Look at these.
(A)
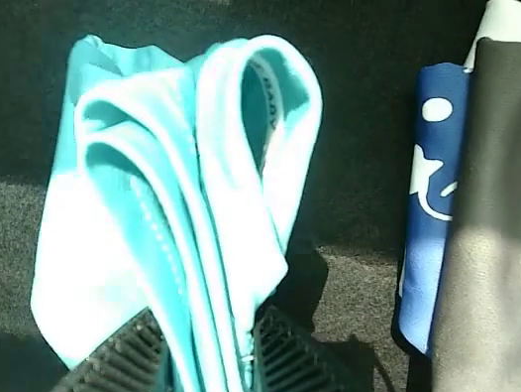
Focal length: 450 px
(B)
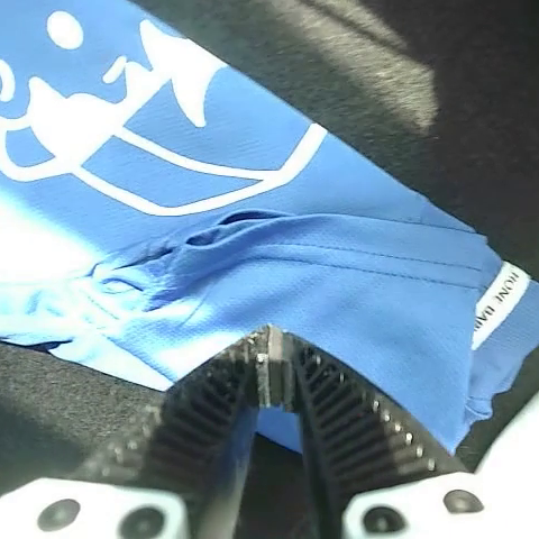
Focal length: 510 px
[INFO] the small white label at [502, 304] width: 1.2cm
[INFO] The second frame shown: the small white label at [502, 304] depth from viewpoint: 18.7cm
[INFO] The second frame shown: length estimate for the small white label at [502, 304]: 3.2cm
